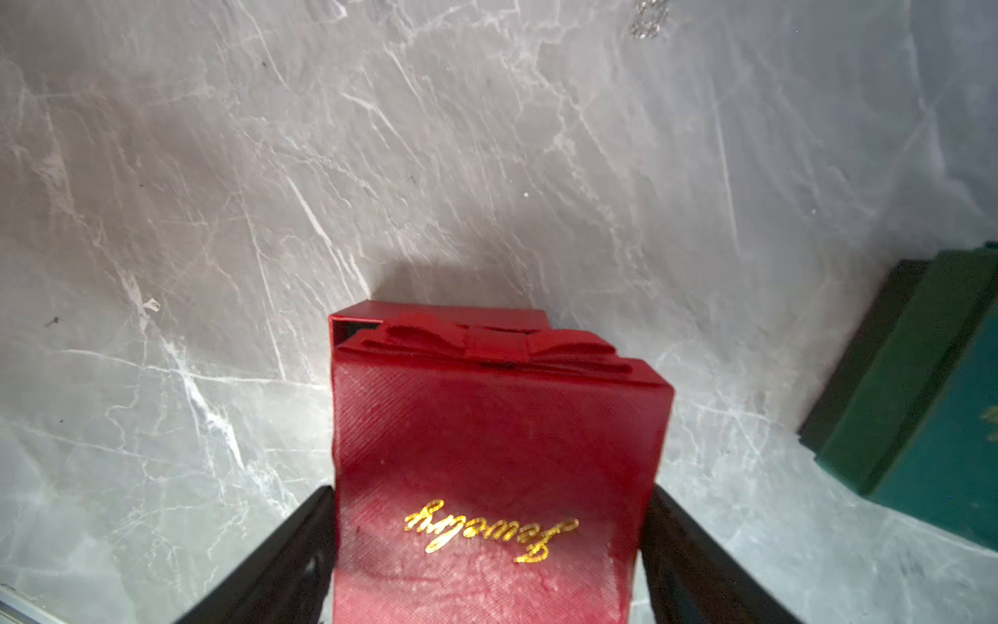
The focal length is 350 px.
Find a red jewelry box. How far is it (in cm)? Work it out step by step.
Position in the image: (500, 434)
Endpoints: (336, 468), (656, 468)
Span in the image = 656 - 336 = 320 px
Real span ≈ 8.0 cm
Depth = focal length × real span / span in the image = 350 × 8.0 / 320 = 8.8 cm
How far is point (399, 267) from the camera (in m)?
0.156
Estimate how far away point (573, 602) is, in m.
0.093
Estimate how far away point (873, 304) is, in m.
0.144
